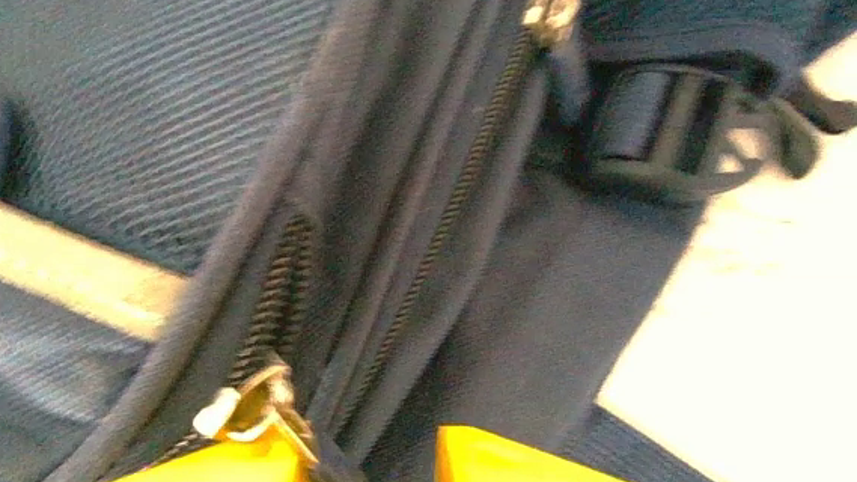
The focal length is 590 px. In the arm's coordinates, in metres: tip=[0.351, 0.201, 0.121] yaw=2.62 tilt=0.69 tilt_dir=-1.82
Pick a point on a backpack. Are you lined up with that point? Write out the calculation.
Backpack: pixel (226, 145)
Where the gripper would land if it went straight down: (378, 455)
Gap right in the picture ≈ -0.020 m
Gap up in the picture ≈ 0.046 m
Picture right, in the arm's axes = (cos(yaw), sin(yaw)) = (cos(2.62), sin(2.62)) = (-0.867, 0.498)
Picture up, in the arm's axes = (-sin(yaw), cos(yaw)) = (-0.498, -0.867)
Move = gap right · picture right + gap up · picture up = -0.020 · (-0.867, 0.498) + 0.046 · (-0.498, -0.867) = (-0.006, -0.050) m
Target = tip + move = (0.351, 0.201) + (-0.006, -0.050) = (0.345, 0.151) m
Length of the move = √((-0.006)² + (-0.050)²) = 0.050 m
Lined up (within 0.02 m)? 0.050 ≥ 0.02, so no
